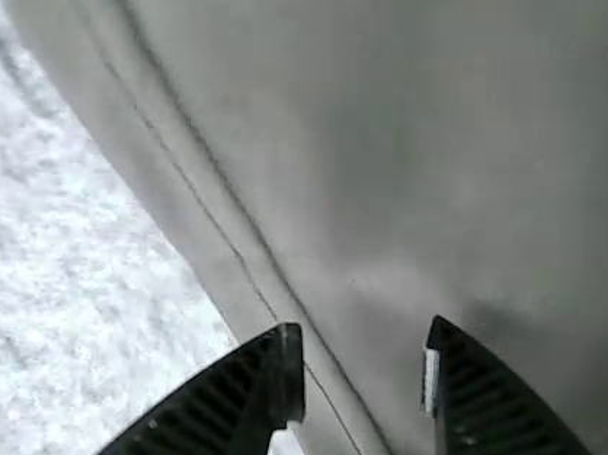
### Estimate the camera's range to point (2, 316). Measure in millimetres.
167

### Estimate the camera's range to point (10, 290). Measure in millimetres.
163

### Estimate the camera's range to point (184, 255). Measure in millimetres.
154

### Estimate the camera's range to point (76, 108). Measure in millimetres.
138

